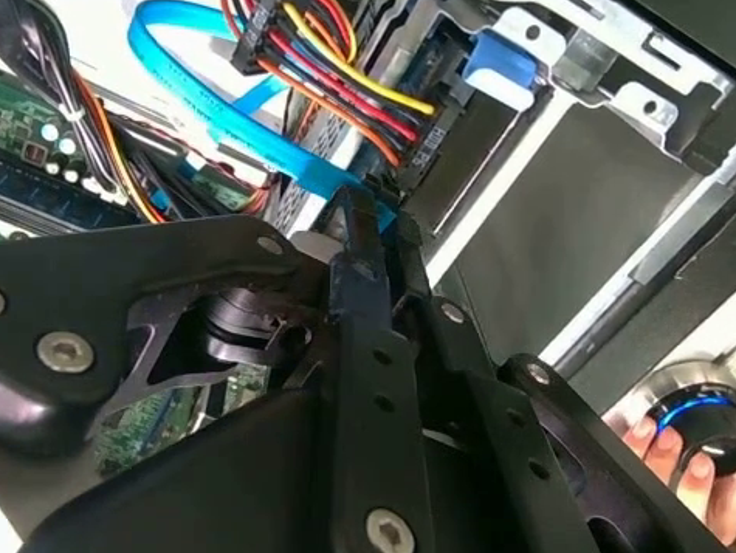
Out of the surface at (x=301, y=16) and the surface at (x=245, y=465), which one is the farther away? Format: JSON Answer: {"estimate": "surface at (x=301, y=16)"}
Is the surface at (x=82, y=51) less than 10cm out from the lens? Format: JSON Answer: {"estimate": false}
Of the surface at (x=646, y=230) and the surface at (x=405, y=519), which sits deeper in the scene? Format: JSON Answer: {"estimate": "surface at (x=646, y=230)"}
